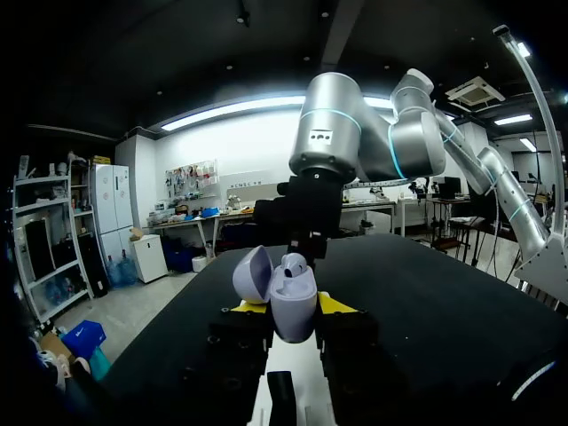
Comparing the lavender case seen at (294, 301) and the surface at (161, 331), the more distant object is the surface at (161, 331).
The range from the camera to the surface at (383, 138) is twenty-four centimetres.
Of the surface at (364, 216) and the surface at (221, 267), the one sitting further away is the surface at (364, 216).
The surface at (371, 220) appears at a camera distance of three hundred six centimetres.
